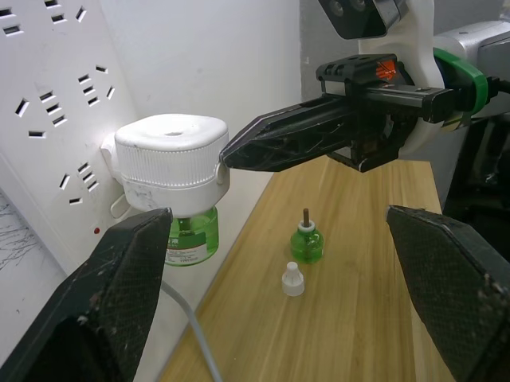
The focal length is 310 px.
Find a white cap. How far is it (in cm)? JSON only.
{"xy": [294, 278], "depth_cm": 36.1}
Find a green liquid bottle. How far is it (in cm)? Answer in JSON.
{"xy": [191, 239], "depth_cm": 17.3}
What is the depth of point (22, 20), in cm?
13.4
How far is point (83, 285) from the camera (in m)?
0.062
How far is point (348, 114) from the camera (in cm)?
15.9
